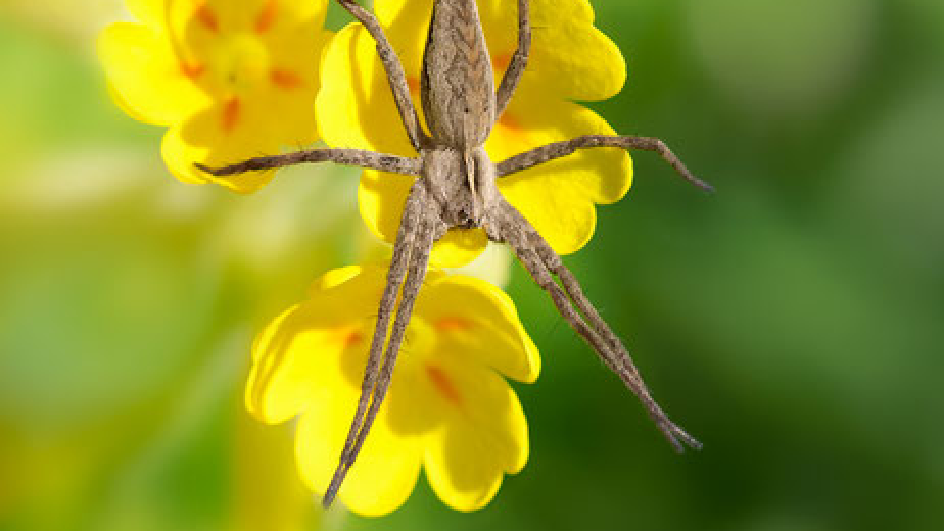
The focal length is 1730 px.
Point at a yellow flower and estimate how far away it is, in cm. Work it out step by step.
Pixel: (524, 117)
Opposite edges: (348, 27), (630, 182)
Apparent size = sqrt((630 - 348)^2 + (182 - 27)^2) = 322 px
Actual size: about 1.4 cm
Distance = focal length * actual size / apparent size = 1730 * 1.4 / 322 = 7.5 cm
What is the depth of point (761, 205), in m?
0.090
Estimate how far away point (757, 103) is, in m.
0.091
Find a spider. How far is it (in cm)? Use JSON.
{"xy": [458, 174], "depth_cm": 8.0}
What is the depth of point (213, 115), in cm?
8.0
